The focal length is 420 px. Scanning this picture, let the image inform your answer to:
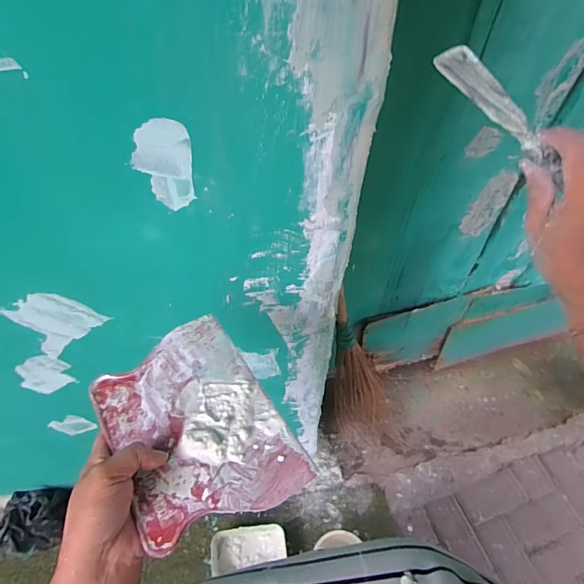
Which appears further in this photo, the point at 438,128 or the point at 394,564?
the point at 438,128

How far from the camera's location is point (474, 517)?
1293 millimetres

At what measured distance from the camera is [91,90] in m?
0.337

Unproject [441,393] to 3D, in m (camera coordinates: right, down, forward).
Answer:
(0.564, 0.381, 1.566)

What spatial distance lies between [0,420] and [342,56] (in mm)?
1553

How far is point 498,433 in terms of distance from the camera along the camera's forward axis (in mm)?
1473

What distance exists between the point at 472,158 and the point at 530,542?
1.197 m

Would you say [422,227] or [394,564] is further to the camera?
[422,227]

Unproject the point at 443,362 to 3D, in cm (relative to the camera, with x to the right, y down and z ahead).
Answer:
(57.3, 26.7, 157.4)

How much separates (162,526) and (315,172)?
1.144 feet

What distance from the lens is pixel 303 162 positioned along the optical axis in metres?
0.415

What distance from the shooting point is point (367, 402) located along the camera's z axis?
4.103ft

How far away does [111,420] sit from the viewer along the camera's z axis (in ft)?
1.291

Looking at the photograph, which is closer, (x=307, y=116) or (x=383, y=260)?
(x=307, y=116)

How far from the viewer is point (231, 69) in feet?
1.102

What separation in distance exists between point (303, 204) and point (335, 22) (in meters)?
0.180

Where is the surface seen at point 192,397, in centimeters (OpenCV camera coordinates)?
(-9.8, 10.4, 40.9)

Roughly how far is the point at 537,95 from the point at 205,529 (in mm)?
1386

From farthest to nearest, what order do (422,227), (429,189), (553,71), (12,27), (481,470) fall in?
(481,470), (422,227), (429,189), (553,71), (12,27)

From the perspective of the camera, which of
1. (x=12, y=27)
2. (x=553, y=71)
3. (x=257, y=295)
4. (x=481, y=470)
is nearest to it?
(x=12, y=27)

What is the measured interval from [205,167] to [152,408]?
0.788ft

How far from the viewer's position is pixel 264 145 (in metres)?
0.395

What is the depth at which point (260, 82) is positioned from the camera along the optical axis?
1.139 ft
